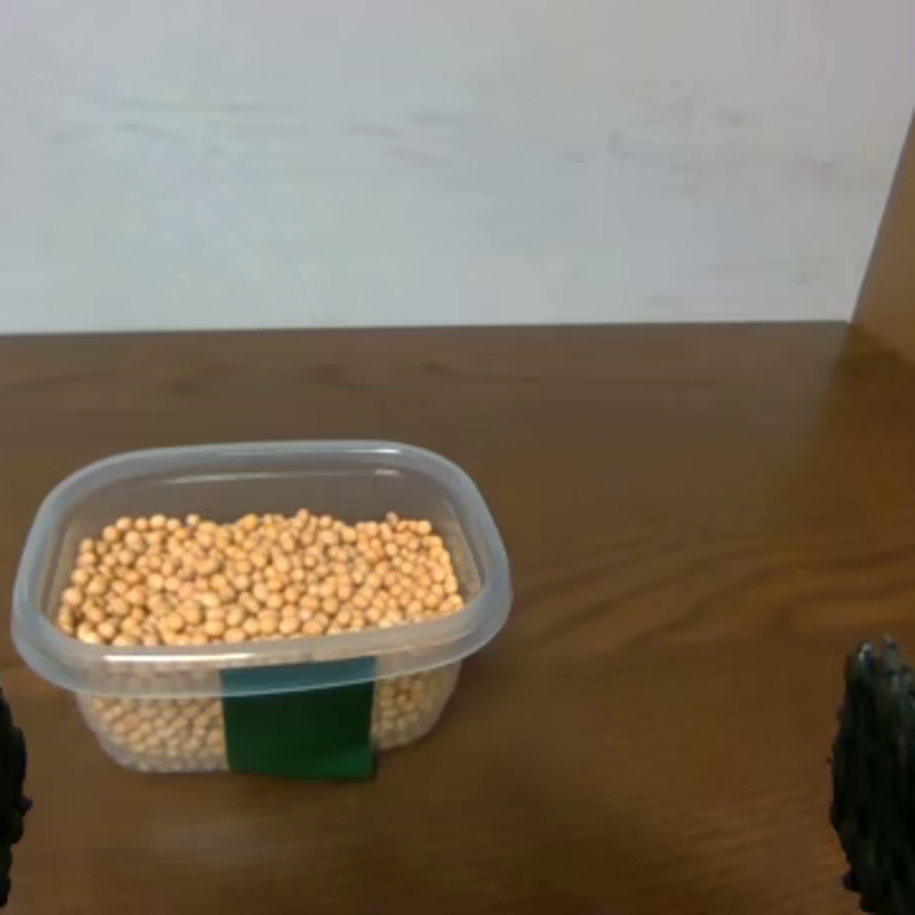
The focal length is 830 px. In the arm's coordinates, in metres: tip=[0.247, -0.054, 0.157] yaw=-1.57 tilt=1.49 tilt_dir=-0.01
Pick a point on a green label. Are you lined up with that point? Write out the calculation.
Green label: at (298, 733)
Going straight down, the gripper lands: below the image
Offset right in the image ~ -0.031 m
Offset up in the image ~ 0.120 m
Image right, in the arm's axes = (cos(yaw), sin(yaw)) = (cos(-1.57), sin(-1.57)) = (0.001, -1.000)
Image up, in the arm's axes = (-sin(yaw), cos(yaw)) = (1.000, 0.001)
Move = offset right * image right + offset up * image up = -0.031 * (0.001, -1.000) + 0.120 * (1.000, 0.001) = (0.120, 0.031) m
New position = tip + move = (0.247, -0.054) + (0.120, 0.031) = (0.367, -0.023) m
Distance to move = sqrt(0.120**2 + 0.031**2) = 0.124 m
Lined up (within 0.02 m)? 0.124 >= 0.02, so no
